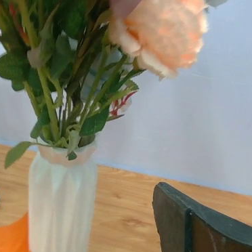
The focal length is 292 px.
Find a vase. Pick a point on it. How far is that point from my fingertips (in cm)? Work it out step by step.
Where the fingertips would meet: pixel (74, 185), depth ≈ 14.9 cm
Vase: pixel (62, 216), depth ≈ 32.1 cm
Forward = object depth - fingertip depth = 32.1 - 14.9 = 17.2 cm
Right of the fingertips ≈ -2.0 cm
Down from the fingertips ≈ 5.5 cm
Total distance = √(forward² + right² + down²) = √(17.2² + (-2.0)² + 5.5²) = 18.2 cm
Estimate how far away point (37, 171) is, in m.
0.308
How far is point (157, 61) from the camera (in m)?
0.184
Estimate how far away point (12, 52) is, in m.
0.219
